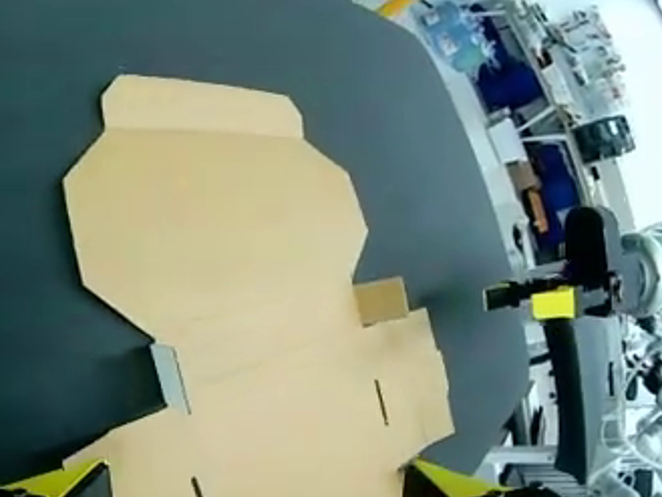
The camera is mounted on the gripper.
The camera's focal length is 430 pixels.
camera depth of the box at (238, 365) - 26.2 cm
point-to-point distance the spot at pixel (276, 308)–the box at (238, 365) - 5.3 cm
far object the spot at pixel (276, 308) vs the spot at pixel (65, 461) - the spot at pixel (276, 308)
the spot at pixel (429, 47) depth estimate - 334.1 cm
depth reading for the spot at pixel (542, 117) - 382.6 cm
